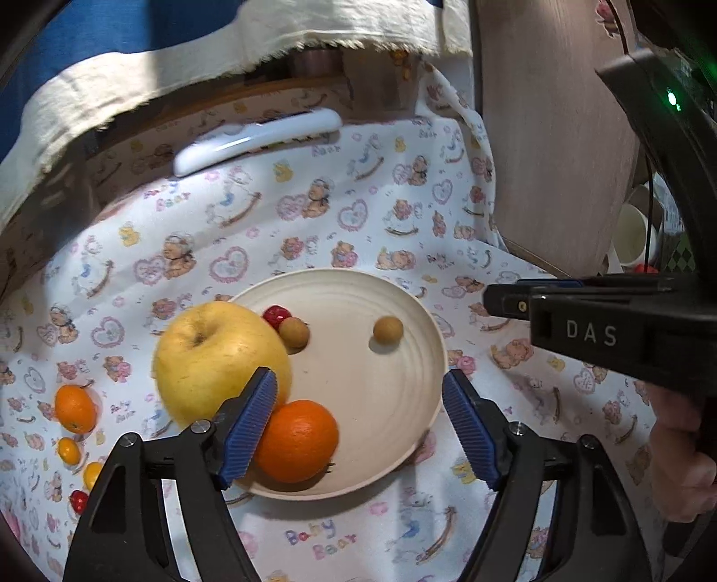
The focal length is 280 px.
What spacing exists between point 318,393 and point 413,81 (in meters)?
0.316

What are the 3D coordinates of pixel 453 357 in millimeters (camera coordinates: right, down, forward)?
(75, 45, 200)

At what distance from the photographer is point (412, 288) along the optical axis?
27.8 cm

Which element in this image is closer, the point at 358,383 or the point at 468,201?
the point at 358,383

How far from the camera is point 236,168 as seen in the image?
17.9 cm

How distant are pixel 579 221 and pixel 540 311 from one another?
0.259 m

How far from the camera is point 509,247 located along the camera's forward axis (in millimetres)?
339

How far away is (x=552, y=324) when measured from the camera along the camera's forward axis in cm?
7.5

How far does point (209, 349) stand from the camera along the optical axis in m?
0.121

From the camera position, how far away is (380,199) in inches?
11.04

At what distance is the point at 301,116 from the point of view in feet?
0.590

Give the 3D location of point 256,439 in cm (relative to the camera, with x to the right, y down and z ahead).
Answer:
(-3.6, 5.1, 8.6)

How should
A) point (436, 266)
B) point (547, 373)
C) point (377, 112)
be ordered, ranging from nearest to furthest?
point (547, 373)
point (377, 112)
point (436, 266)

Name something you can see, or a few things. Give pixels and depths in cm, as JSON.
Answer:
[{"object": "apple", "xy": [215, 358], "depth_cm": 11.8}, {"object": "cream plate", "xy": [421, 416], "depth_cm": 15.3}]

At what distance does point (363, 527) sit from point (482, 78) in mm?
451

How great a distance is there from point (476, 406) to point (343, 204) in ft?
0.743

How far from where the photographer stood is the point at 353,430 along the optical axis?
0.163m

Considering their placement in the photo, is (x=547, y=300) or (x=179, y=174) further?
(x=179, y=174)
